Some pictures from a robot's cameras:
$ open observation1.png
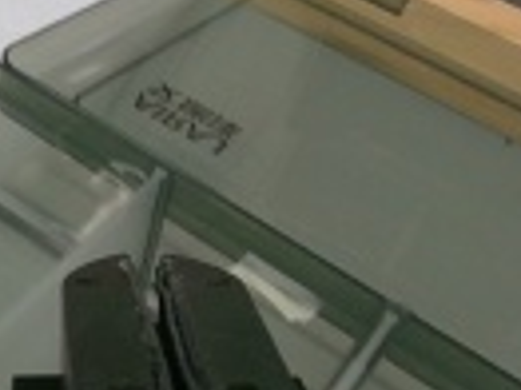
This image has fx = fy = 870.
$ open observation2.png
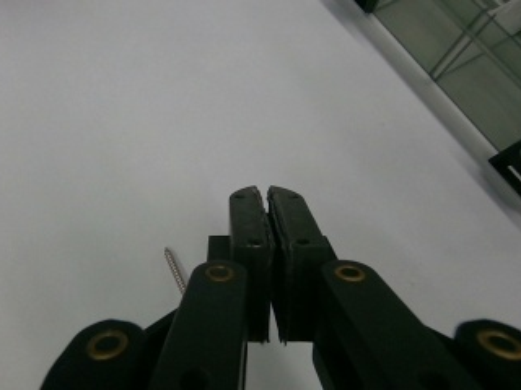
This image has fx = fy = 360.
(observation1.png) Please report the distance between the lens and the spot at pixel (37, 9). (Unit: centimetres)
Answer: 24.9 centimetres or so.
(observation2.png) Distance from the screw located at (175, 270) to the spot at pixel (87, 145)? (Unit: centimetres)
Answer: It comes to 7.1 centimetres.
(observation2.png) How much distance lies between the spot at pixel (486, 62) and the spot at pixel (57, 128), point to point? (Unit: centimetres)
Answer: About 18.4 centimetres, straight-line.
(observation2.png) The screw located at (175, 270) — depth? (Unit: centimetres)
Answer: 14.1 centimetres, roughly.
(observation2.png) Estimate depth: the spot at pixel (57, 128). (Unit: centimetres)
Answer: Maybe 15.7 centimetres.
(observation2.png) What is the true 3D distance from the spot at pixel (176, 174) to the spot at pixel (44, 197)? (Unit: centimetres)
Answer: approx 5.8 centimetres
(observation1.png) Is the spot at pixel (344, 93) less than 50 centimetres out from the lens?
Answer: Yes
